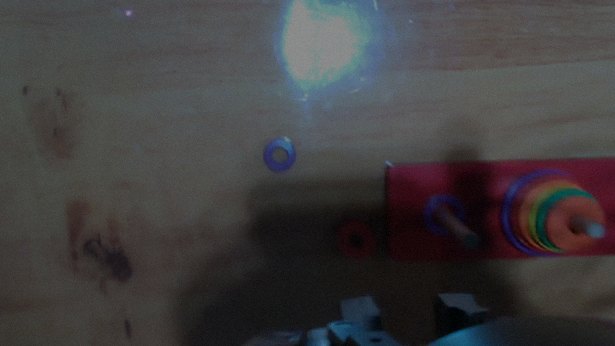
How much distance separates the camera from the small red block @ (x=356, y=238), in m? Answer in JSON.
{"estimate_m": 0.338}

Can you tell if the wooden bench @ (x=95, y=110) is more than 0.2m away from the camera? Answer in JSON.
{"estimate": true}

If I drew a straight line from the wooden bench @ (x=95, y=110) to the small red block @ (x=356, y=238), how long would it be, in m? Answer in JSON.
{"estimate_m": 0.173}

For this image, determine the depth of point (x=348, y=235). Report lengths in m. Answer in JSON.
{"estimate_m": 0.338}

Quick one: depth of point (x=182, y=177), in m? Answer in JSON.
{"estimate_m": 0.332}

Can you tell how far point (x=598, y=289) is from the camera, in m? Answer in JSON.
{"estimate_m": 0.343}

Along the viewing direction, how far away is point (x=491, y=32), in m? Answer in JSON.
{"estimate_m": 0.323}

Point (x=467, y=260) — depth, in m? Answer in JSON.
{"estimate_m": 0.340}

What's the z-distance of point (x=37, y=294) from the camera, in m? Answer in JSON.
{"estimate_m": 0.341}

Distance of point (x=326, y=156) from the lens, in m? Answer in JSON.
{"estimate_m": 0.331}

